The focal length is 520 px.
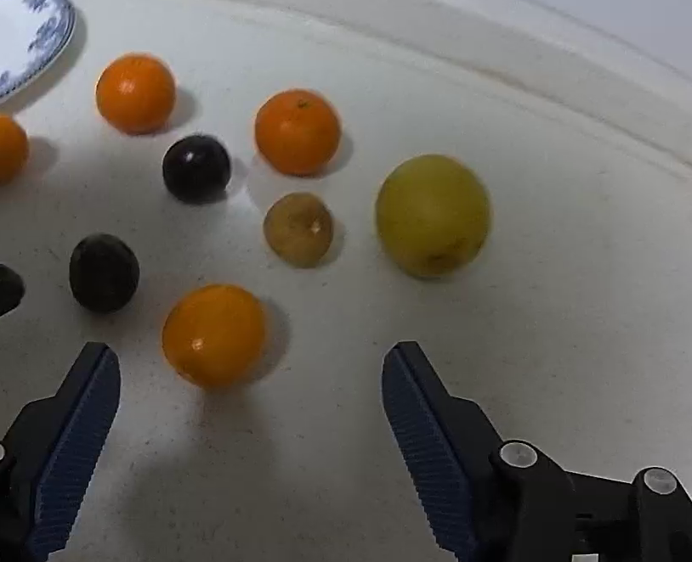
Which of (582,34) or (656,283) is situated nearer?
(656,283)

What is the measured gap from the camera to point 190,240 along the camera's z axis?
21.0 cm

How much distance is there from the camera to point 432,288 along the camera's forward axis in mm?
229

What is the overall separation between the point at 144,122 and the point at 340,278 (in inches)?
4.67

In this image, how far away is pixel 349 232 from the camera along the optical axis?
0.772 ft

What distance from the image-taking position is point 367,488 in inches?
6.69

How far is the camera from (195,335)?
15.8 centimetres

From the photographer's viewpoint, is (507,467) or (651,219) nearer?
(507,467)

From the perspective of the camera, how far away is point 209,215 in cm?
22.1

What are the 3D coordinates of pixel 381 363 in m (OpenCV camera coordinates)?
(0.014, 0.032, 0.200)

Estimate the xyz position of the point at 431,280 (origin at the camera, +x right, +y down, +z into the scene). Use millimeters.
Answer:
(38, 0, 231)

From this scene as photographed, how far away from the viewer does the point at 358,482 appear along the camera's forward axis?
170mm

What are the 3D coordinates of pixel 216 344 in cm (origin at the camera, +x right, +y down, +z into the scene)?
(-3.9, 2.0, 15.9)

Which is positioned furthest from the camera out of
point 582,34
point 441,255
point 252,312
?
point 582,34

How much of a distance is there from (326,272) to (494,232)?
0.096 m

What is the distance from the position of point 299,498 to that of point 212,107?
20.3cm

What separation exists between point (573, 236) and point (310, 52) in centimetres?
20.3

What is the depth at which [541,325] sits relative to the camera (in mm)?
232

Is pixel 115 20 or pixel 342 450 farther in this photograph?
pixel 115 20

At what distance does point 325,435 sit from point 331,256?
3.12 inches

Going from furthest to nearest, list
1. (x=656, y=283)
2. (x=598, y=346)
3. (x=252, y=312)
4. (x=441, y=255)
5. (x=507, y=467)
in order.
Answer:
(x=656, y=283), (x=598, y=346), (x=441, y=255), (x=252, y=312), (x=507, y=467)

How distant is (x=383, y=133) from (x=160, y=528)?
0.227m

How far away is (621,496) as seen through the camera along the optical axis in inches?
3.09
